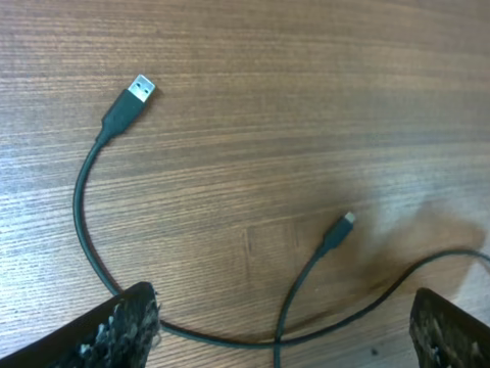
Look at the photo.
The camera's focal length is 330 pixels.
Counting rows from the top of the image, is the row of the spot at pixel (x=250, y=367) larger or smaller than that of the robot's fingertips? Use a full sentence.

The row number is larger for the spot at pixel (x=250, y=367).

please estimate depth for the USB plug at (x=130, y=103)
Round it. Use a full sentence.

The camera is separated from the USB plug at (x=130, y=103) by 20 cm.

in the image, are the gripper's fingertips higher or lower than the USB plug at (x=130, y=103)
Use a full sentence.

The gripper's fingertips are lower in the image.

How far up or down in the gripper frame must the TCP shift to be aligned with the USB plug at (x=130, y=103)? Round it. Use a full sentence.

In the wrist view, the vertical jog that puts the tool tip in line with the USB plug at (x=130, y=103) is 3 cm up.

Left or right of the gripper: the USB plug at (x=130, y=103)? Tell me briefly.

The USB plug at (x=130, y=103) lies to the gripper's left.

